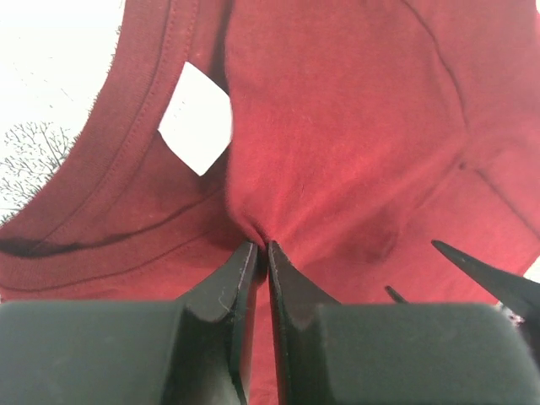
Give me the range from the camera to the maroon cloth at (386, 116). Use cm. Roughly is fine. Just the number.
20

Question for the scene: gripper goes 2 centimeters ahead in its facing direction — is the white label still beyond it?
Yes

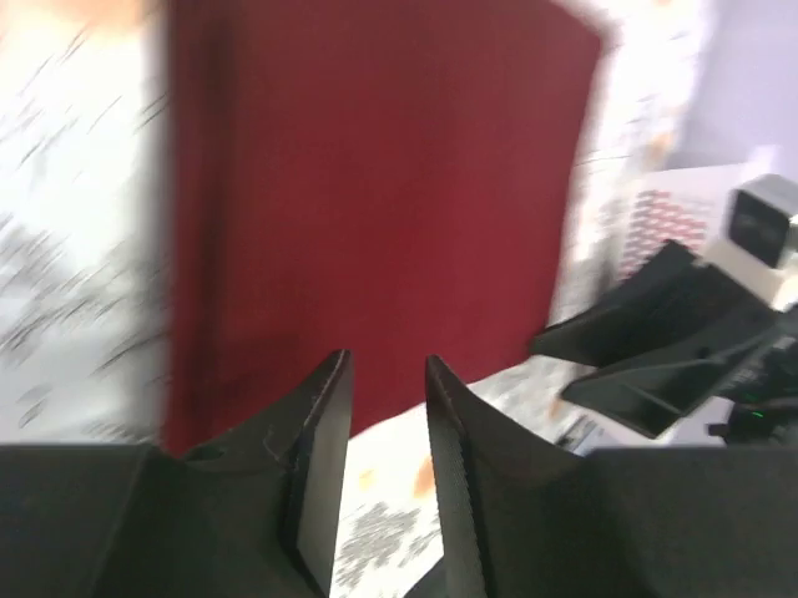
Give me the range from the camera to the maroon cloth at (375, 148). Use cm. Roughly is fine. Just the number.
18

